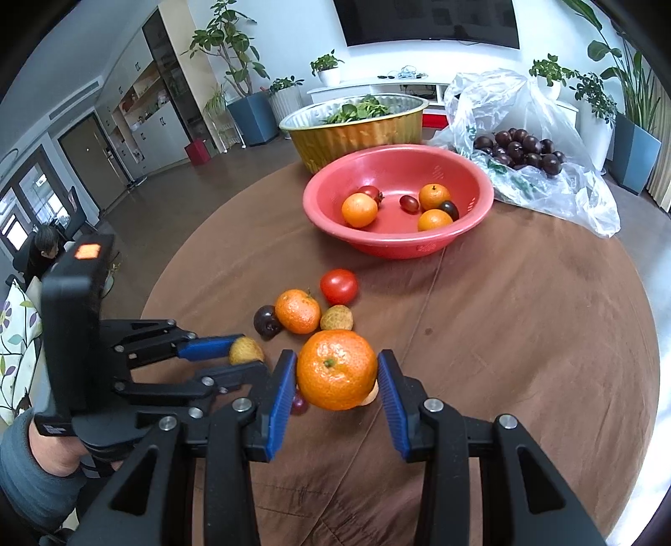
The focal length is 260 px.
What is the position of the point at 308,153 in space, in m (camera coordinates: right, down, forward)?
(-0.044, -0.212, 0.354)

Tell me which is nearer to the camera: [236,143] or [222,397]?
[222,397]

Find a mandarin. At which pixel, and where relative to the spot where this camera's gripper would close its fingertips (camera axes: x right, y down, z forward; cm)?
(336,368), offset (-0.1, -0.4, -2.3)

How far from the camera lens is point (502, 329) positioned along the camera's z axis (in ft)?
0.58

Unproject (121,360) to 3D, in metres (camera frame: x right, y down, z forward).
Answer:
(-0.146, 0.047, 0.124)

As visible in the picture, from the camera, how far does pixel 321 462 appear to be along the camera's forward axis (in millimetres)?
149

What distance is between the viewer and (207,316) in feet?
0.85

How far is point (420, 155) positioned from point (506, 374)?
0.27 meters

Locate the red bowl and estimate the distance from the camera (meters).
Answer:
(470, 177), 0.228 meters

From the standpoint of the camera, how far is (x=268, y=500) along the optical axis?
0.441 ft

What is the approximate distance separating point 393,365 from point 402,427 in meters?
0.04

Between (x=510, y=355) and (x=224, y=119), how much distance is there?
3028 mm

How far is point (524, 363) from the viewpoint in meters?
0.15

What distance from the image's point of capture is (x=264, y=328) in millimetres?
215

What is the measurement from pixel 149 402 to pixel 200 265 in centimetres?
24.8

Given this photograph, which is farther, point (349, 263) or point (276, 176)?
point (276, 176)

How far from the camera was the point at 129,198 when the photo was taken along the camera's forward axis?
119.06 inches

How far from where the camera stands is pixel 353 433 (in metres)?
0.16

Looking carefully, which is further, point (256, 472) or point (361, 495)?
point (256, 472)
